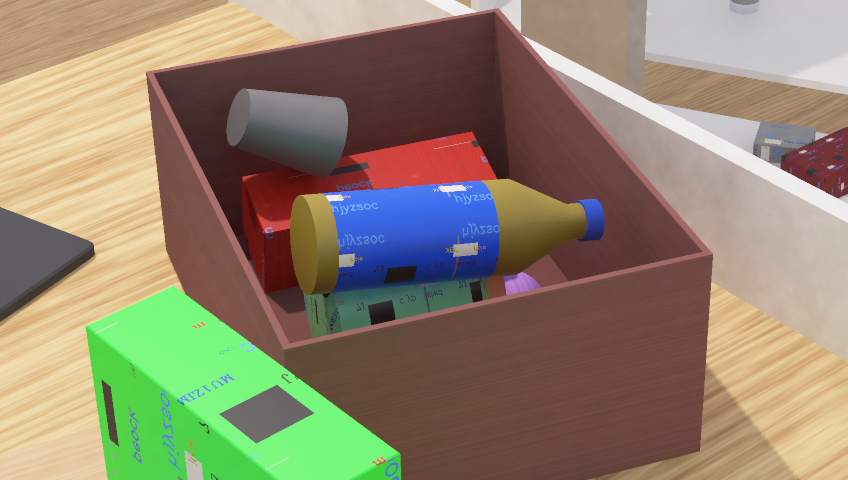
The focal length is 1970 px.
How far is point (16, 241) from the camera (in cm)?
165.5
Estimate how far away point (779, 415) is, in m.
1.45
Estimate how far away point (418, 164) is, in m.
1.61
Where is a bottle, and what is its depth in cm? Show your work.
Pixel: (430, 234)
Opposite edges: (291, 246), (603, 217)
Size in the image = sqrt((603 - 291)^2 + (246 - 217)^2) = 313 px
Real size: about 22.5 cm
Distance = focal length * real size / size in the image = 1970 * 22.5 / 313 = 141.6 cm
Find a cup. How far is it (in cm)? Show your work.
Pixel: (290, 129)
Opposite edges: (231, 105), (344, 142)
Size in the image = sqrt((344 - 231)^2 + (142 - 105)^2) = 119 px
Real size: about 9.4 cm
Distance = focal length * real size / size in the image = 1970 * 9.4 / 119 = 155.6 cm
